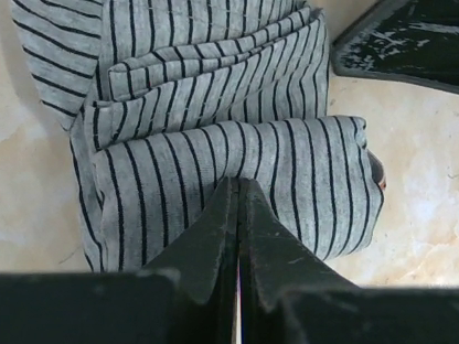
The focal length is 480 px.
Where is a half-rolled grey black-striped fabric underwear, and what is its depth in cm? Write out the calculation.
Position in the image: (204, 119)
Opposite edges: (66, 129), (328, 49)
Span in the image = √((328 - 66)² + (129 - 49)²) = 274 px
True span ≈ 9.9 cm
Depth = focal length · true span / span in the image = 480 · 9.9 / 274 = 17.3 cm
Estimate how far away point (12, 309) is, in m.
0.034
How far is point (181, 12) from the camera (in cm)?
15.6
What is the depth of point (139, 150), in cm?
13.9
